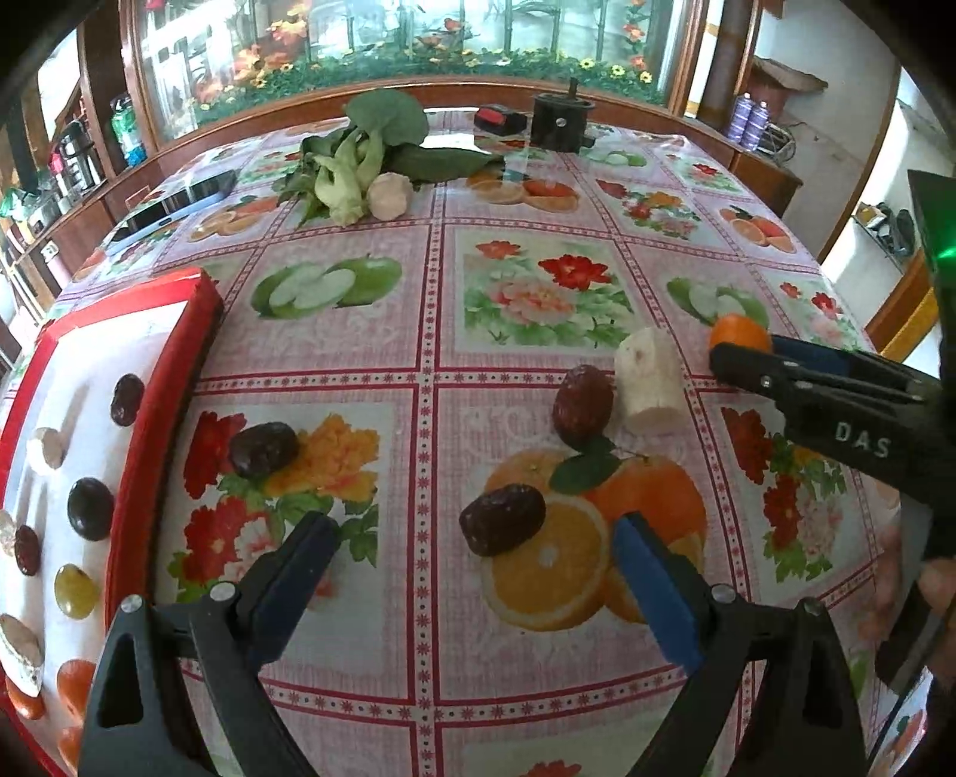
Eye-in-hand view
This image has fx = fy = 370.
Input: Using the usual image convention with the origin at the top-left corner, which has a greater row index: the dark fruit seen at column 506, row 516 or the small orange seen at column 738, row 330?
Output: The dark fruit.
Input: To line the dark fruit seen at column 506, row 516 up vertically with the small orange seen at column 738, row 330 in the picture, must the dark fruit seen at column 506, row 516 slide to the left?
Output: No.
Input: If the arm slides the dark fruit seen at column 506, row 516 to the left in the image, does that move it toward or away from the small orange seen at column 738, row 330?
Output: Away from.
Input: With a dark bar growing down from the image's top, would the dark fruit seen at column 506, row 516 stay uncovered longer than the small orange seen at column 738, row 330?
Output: Yes.
